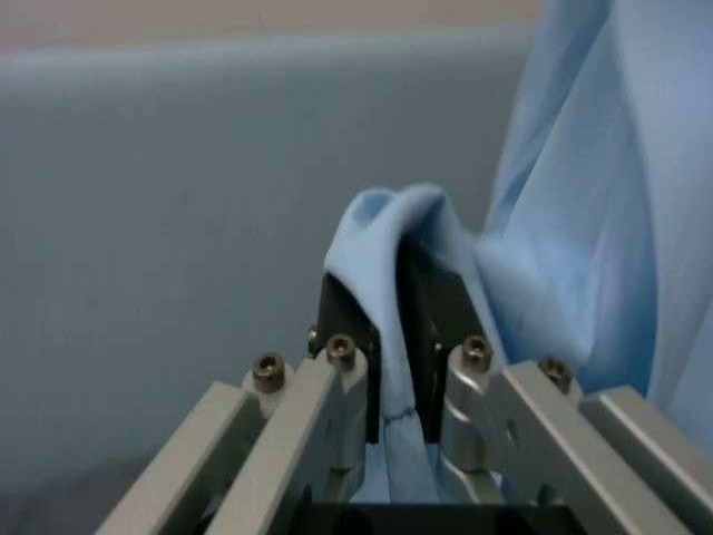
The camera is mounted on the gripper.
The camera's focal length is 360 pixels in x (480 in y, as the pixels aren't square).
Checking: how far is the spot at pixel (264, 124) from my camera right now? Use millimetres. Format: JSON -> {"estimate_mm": 448}
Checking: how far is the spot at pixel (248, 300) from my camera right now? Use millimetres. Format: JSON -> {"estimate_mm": 481}
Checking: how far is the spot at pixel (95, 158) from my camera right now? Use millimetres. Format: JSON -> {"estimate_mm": 395}
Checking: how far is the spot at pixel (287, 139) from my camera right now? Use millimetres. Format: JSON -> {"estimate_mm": 461}
